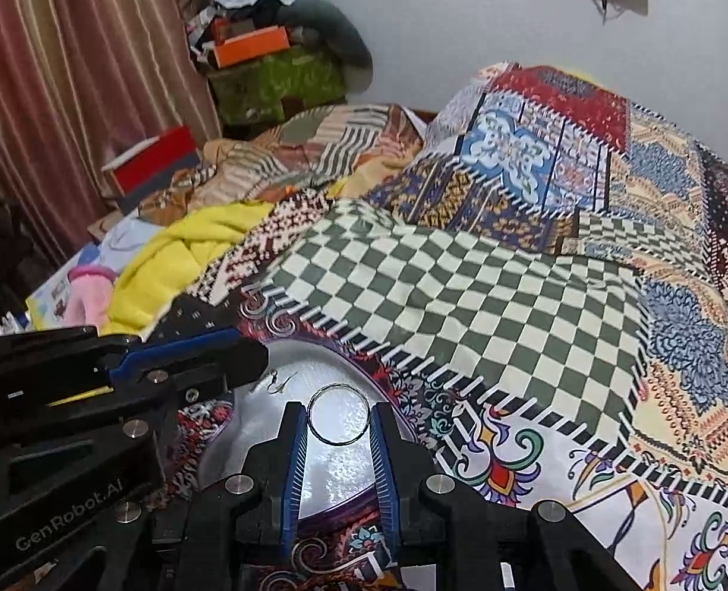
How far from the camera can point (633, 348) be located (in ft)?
0.564

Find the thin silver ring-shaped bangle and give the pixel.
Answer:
(340, 413)

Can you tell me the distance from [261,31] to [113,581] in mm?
1501

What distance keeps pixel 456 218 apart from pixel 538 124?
23.6cm

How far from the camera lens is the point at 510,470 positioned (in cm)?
14.9

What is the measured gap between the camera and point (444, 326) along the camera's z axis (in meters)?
0.204

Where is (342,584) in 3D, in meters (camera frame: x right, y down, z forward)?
(-0.007, 0.129, 0.127)

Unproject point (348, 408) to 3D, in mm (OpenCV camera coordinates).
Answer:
(-7, 55, 172)

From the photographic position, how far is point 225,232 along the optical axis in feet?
1.249

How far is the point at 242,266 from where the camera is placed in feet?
0.933

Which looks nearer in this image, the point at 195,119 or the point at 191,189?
the point at 191,189

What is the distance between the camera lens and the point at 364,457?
152 millimetres

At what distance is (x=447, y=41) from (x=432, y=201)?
1.184 metres

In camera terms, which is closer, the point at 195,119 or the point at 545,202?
the point at 545,202

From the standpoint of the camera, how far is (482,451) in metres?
0.160

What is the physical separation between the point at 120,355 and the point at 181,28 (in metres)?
1.794

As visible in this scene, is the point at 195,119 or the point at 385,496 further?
the point at 195,119

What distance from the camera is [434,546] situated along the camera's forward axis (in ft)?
0.204

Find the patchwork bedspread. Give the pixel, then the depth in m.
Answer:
(523, 300), 0.207 m
